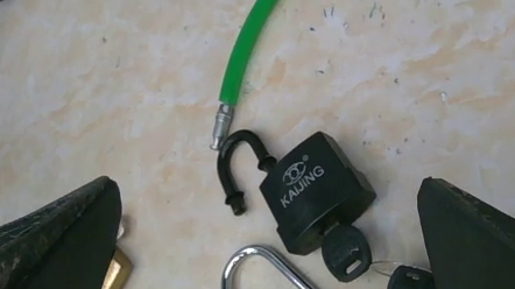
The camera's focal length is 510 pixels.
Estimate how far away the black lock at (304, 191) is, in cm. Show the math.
True size ≈ 5.9 cm
Edges: (277, 231), (337, 145)
Size in the image = √((337 - 277)² + (231 - 145)²) = 105 px
Distance from the camera = focal length · true size / size in the image = 510 · 5.9 / 105 = 28.7 cm
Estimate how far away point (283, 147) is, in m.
0.329
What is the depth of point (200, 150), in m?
0.365
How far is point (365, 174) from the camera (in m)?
0.293
